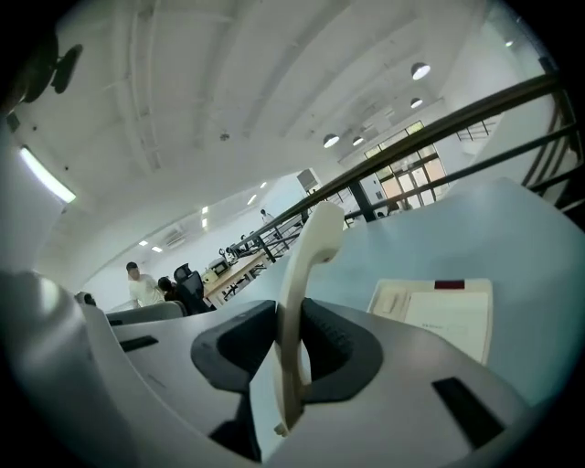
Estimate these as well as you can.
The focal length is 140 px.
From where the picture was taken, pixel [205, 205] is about 312 centimetres away.
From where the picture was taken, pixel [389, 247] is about 39 centimetres away.
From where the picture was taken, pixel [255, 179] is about 402 centimetres away.
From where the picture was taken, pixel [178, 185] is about 272 centimetres away.
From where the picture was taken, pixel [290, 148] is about 464 centimetres away.
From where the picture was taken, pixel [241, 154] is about 371 centimetres away.
